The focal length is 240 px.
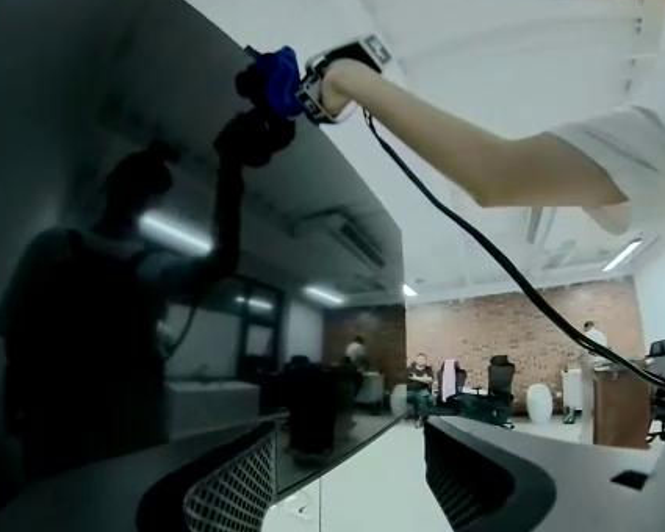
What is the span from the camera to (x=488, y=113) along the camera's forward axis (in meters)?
1.408

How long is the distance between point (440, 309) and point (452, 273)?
0.841 m

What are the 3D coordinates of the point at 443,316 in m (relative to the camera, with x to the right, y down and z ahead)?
(2.215, 0.976, 4.323)

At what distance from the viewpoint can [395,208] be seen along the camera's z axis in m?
2.615

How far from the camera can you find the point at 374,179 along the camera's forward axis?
2221 mm

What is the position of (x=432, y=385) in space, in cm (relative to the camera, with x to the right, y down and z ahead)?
(175.0, 207.2, 356.6)

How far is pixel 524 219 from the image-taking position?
7.794 feet

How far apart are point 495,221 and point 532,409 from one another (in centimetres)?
281.5

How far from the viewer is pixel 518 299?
11.658 ft

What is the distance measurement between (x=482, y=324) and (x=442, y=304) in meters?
0.907

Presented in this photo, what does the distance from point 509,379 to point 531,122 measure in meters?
3.025

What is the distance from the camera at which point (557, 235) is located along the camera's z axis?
222.5 centimetres

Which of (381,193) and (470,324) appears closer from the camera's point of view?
(381,193)

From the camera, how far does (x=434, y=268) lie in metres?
3.978

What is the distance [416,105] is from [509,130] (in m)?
1.945

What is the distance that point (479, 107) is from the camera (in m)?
1.388

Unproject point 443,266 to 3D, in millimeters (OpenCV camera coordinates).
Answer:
(1925, -26, 3872)

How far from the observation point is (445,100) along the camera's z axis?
1.417 meters

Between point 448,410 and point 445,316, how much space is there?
194.3 cm

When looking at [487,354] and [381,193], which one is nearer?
[381,193]
